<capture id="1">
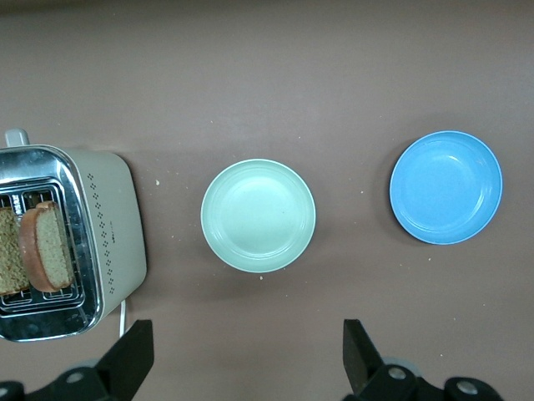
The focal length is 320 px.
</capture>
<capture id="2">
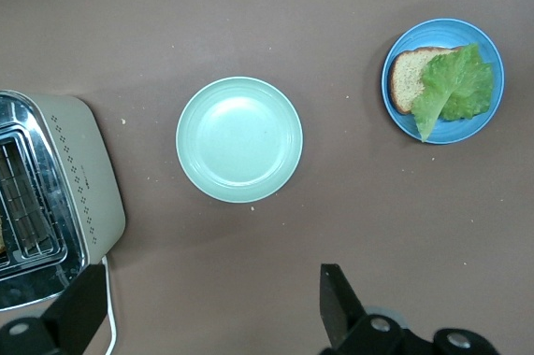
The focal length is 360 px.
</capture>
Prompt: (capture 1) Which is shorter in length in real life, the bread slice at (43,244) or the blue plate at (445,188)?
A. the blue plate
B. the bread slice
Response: B. the bread slice

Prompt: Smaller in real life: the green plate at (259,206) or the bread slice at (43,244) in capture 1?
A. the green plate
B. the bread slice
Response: B. the bread slice

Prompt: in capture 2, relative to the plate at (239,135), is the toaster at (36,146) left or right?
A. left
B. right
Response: A. left

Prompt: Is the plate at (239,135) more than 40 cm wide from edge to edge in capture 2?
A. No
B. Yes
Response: A. No

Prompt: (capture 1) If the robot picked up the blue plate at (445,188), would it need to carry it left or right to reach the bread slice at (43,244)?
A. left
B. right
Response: A. left

